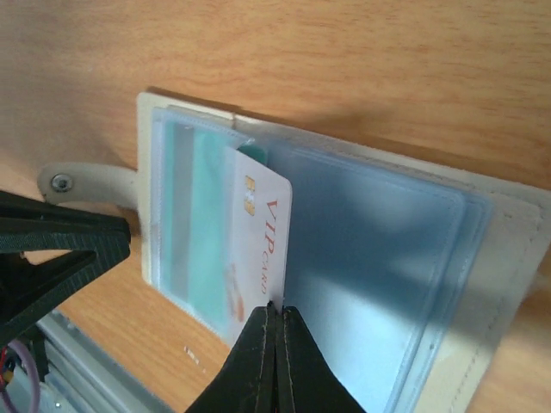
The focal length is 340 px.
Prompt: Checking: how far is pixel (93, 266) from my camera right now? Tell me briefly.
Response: Measured from the camera, pixel (93, 266) is 0.170 meters away.

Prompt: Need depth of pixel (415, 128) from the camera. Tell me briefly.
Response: The photo places pixel (415, 128) at a depth of 0.094 meters.

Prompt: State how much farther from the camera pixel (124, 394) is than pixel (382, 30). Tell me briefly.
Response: The extra depth of pixel (124, 394) over pixel (382, 30) is 0.167 meters.

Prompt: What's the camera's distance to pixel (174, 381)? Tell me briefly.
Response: The depth of pixel (174, 381) is 0.206 meters.

